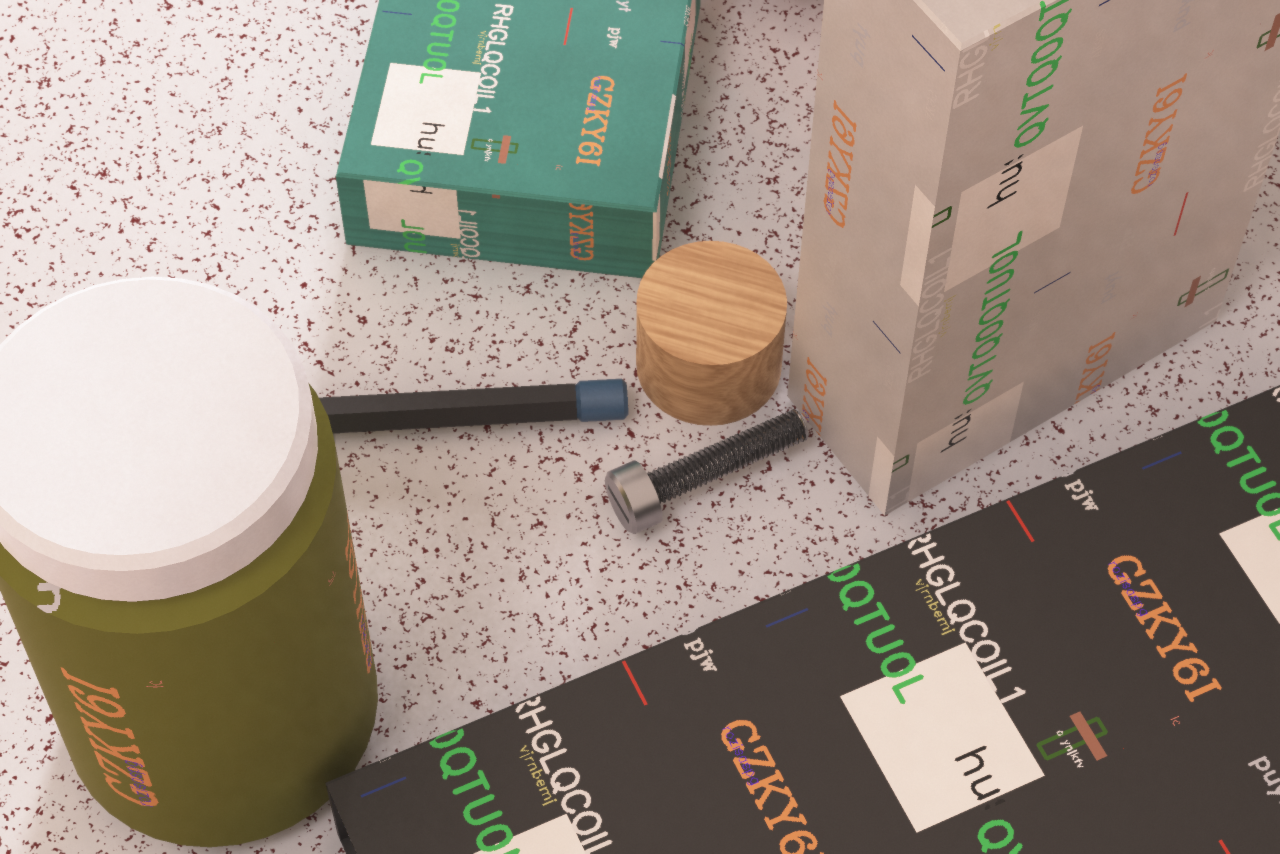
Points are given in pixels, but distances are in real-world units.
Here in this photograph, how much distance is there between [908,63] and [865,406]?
11.4cm

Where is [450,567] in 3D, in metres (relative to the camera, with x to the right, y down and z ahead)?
(-0.042, 0.031, 0.593)

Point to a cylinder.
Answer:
(710,332)

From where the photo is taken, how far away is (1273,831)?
1.742ft

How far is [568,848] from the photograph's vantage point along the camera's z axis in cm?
52.8

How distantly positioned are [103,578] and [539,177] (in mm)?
190

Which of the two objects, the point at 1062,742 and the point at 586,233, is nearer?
the point at 1062,742

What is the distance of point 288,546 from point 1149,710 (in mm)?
184

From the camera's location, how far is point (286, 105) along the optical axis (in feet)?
2.170

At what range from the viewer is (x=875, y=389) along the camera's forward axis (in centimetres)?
56.8

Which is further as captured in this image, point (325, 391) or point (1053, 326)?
point (325, 391)

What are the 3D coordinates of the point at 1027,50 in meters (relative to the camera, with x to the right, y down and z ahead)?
(0.069, -0.067, 0.476)

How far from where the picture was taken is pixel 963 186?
50.1 centimetres

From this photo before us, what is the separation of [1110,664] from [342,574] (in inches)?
6.35

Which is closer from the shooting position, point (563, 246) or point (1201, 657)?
point (1201, 657)

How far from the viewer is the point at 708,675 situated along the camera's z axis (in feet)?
1.800

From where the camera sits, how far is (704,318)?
59.7 centimetres

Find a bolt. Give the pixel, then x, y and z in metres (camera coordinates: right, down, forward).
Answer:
[695,469], at (0.012, 0.009, 0.594)

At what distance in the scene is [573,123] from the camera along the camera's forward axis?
24.52 inches
